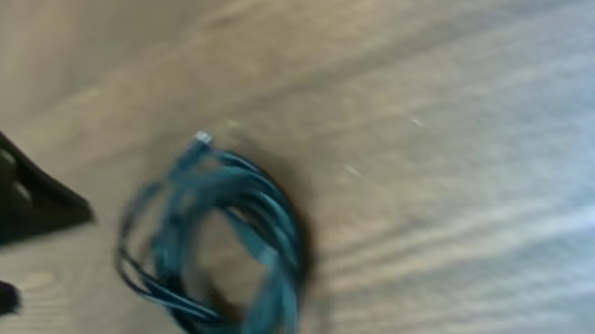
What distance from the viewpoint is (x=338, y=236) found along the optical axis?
321 millimetres

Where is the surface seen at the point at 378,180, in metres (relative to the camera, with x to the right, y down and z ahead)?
(0.039, 0.007, 0.310)

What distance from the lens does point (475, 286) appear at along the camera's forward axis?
27.3cm

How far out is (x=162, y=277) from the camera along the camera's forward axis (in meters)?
0.398

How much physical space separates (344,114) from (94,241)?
0.865 ft

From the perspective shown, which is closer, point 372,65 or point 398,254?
point 398,254

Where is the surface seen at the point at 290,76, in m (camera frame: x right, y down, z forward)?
(-0.006, -0.054, 0.355)

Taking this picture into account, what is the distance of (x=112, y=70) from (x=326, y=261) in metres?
0.271

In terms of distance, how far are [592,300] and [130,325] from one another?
31.1cm

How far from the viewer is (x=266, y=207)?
0.344 m

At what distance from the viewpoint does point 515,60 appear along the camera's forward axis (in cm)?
27.4

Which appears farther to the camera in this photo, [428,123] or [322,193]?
[322,193]

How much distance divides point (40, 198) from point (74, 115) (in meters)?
0.272

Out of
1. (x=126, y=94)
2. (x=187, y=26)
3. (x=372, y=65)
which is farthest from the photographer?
(x=126, y=94)

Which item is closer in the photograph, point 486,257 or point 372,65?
point 486,257

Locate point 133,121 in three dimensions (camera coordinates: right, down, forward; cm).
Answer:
(-13.1, -3.7, 45.5)

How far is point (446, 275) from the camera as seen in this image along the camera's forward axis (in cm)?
28.2

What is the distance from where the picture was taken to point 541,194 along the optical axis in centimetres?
26.1

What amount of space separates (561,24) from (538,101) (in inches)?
1.28

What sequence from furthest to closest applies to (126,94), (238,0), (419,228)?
(126,94) > (238,0) > (419,228)

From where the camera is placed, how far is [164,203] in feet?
1.370

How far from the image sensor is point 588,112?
25.4 cm

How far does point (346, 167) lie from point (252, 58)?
104 millimetres
